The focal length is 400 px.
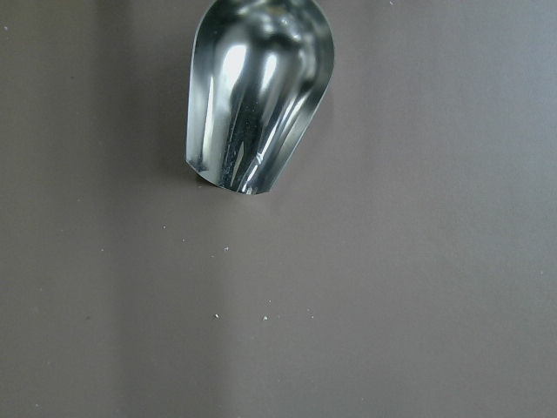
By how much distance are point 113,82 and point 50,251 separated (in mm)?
146

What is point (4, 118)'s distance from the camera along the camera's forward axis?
321 mm

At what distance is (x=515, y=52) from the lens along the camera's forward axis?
30.7 centimetres

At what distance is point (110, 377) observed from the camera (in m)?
0.33

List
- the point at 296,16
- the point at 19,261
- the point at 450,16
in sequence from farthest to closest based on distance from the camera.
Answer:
1. the point at 19,261
2. the point at 450,16
3. the point at 296,16

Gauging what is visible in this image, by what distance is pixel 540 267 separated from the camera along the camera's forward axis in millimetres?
318

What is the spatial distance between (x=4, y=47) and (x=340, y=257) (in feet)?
1.03

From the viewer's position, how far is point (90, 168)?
322mm

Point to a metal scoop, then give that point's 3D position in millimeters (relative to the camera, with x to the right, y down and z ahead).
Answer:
[260,96], at (-14, -81, 292)

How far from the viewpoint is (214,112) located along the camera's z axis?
292 mm

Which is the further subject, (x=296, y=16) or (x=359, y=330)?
(x=359, y=330)

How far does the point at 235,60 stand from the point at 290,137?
0.07 metres

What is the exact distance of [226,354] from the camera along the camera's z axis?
0.33m

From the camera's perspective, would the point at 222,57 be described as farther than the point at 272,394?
No

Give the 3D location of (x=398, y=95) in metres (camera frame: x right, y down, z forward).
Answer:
(0.092, -0.087, 0.311)

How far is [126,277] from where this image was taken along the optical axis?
1.074ft

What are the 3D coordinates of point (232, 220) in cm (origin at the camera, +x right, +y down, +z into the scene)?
(-3.7, 1.0, 32.2)

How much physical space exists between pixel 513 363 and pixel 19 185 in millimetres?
424
